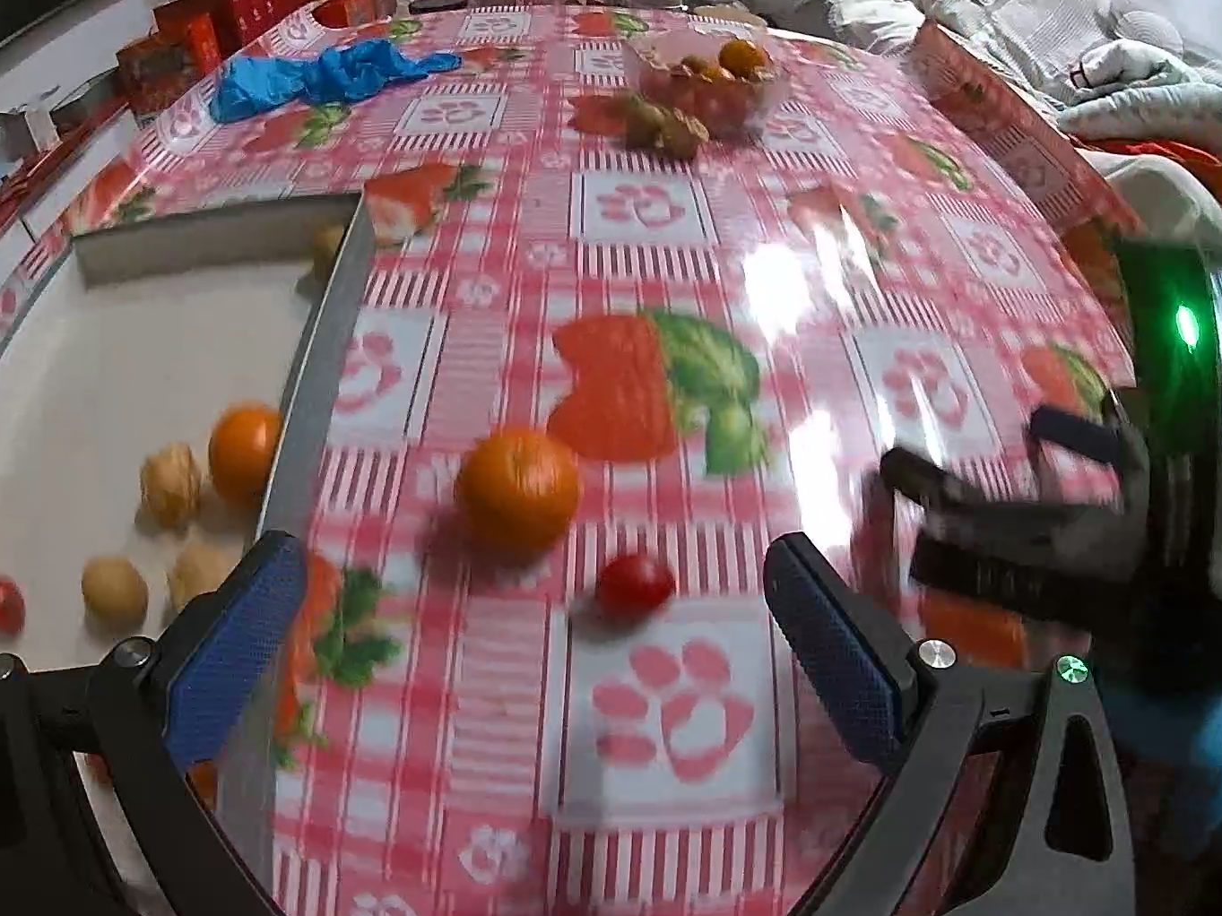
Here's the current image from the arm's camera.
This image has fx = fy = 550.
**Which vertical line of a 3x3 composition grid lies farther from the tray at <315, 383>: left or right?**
Right.

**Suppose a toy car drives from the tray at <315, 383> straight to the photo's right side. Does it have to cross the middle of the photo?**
Yes.

